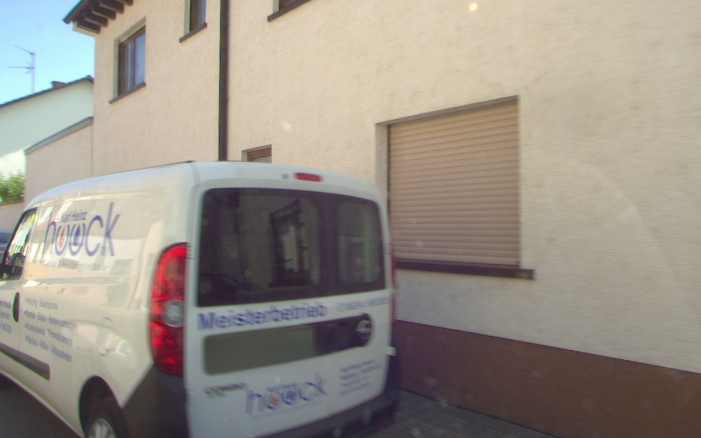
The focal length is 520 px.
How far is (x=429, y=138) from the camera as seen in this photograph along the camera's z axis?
4.96m

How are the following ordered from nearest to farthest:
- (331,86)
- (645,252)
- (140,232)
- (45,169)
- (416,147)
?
(140,232) < (645,252) < (416,147) < (331,86) < (45,169)

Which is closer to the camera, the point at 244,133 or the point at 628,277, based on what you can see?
the point at 628,277

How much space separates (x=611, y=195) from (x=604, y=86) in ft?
2.42

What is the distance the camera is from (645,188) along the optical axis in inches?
136

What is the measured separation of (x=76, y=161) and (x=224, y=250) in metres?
12.2

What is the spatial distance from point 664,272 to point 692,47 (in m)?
1.37

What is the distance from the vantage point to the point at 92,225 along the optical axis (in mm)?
2997

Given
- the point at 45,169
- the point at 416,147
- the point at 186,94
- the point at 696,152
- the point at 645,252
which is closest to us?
the point at 696,152

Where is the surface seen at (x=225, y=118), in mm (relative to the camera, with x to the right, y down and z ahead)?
(-1774, -1372, 7327)

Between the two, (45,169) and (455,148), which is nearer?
(455,148)

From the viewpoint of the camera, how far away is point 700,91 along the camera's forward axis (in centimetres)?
323

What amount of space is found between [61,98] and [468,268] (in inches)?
1066

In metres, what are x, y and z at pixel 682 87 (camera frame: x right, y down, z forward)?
(2.08, -0.79, 3.31)

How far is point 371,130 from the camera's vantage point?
5.29 m

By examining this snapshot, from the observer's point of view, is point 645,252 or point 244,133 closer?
point 645,252

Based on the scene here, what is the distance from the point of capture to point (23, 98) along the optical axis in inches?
956

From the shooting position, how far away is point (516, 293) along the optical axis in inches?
161

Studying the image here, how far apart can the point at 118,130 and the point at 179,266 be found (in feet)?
31.3

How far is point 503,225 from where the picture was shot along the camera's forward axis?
4.38 metres

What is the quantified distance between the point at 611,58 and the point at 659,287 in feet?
4.97

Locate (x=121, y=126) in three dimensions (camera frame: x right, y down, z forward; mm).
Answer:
(-4748, -1839, 10704)

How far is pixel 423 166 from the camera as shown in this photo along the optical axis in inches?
197
